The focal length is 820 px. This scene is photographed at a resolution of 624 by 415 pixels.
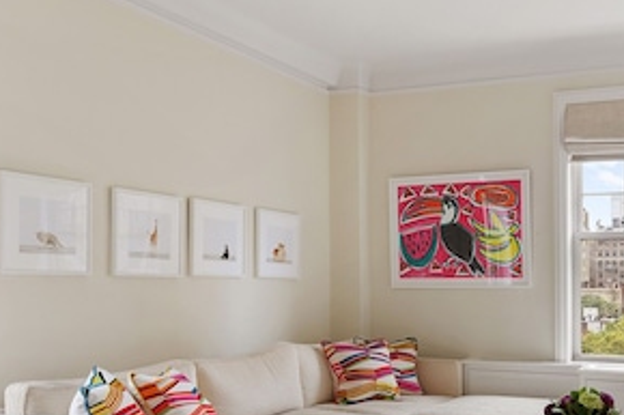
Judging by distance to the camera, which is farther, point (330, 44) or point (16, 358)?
point (330, 44)

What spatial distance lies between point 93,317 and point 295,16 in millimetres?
2116

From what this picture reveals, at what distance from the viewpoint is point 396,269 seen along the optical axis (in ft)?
19.0

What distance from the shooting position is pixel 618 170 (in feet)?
17.3

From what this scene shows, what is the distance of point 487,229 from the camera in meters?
5.51

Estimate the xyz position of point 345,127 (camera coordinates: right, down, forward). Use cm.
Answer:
(25, -56, 599)

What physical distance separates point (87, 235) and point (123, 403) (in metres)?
1.11

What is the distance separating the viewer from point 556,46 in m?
5.28

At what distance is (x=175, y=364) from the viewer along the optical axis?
155 inches

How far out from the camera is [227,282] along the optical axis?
489 centimetres

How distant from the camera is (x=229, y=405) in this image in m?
4.04

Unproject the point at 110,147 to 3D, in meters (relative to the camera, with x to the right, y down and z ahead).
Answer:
(-0.97, -0.28, 4.17)

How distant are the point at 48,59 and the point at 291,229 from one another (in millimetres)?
2075

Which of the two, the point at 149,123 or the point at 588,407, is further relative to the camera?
the point at 149,123

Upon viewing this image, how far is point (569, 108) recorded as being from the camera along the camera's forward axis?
532 cm

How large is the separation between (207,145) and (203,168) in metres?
0.15

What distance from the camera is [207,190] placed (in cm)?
479

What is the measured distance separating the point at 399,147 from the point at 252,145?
1219 millimetres

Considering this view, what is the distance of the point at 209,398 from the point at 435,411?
131 centimetres

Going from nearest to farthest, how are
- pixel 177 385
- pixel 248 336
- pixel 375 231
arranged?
pixel 177 385
pixel 248 336
pixel 375 231

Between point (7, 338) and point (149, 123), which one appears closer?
point (7, 338)

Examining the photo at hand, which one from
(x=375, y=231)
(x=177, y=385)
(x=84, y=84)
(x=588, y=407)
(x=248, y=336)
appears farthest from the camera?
(x=375, y=231)

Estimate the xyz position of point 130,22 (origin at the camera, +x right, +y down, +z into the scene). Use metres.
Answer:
(-0.90, -0.91, 4.34)
